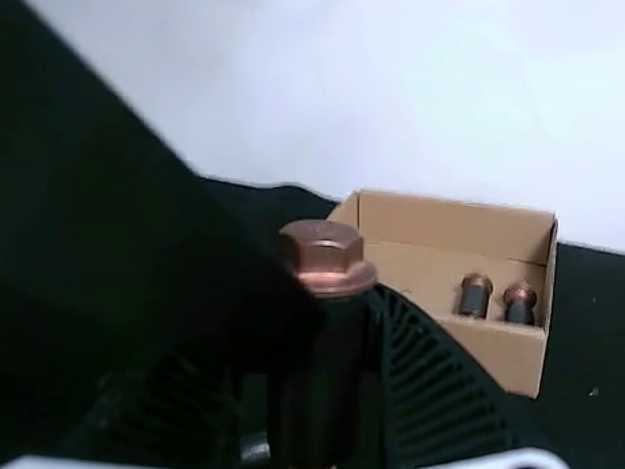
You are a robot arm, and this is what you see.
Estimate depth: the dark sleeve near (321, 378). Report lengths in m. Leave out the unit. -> 0.118
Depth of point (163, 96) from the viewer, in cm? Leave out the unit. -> 57.7
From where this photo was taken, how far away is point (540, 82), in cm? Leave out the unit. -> 42.9
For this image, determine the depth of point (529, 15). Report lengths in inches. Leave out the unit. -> 16.4
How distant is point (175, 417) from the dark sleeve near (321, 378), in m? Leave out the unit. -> 0.036
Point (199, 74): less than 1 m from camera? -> Yes
